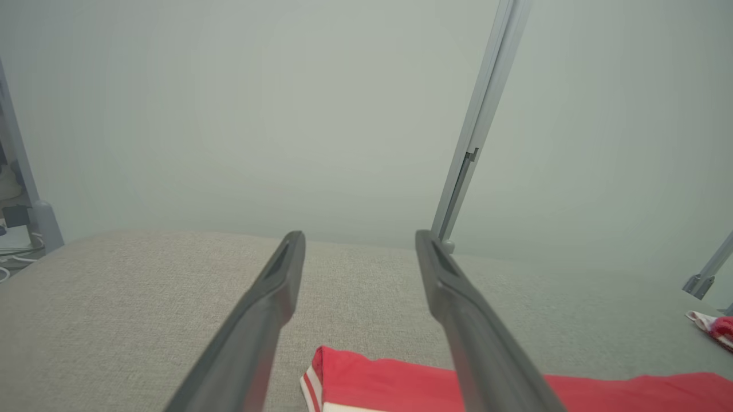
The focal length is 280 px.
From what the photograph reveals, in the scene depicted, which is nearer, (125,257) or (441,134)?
(125,257)

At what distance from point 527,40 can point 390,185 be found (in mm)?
440

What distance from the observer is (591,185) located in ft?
2.491

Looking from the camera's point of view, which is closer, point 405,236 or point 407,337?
point 407,337

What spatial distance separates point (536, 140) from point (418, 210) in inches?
13.62

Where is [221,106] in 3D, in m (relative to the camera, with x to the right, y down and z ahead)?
(-0.317, -0.241, 0.597)

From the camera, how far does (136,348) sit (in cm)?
22.7

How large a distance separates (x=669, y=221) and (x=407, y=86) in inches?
36.81

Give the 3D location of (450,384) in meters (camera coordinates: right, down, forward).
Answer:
(0.068, 0.136, 0.223)

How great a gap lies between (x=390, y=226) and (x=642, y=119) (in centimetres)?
70.9

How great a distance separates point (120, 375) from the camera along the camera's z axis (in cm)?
20.4

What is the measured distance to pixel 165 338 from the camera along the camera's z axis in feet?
0.785

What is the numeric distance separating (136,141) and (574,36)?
1.006 metres

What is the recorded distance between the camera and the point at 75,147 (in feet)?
1.961

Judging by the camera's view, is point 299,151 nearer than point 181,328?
No

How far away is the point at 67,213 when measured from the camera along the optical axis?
66.1cm

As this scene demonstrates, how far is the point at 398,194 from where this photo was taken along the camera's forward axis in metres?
0.727

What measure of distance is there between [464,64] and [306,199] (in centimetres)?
48.0

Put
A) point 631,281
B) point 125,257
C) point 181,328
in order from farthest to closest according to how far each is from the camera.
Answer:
1. point 631,281
2. point 125,257
3. point 181,328

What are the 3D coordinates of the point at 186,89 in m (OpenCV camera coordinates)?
(-0.382, -0.271, 0.575)

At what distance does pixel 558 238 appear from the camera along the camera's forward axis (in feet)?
2.729

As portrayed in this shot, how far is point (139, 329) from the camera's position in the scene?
24.4 cm

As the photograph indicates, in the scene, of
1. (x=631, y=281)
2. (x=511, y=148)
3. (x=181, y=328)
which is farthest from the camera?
(x=511, y=148)
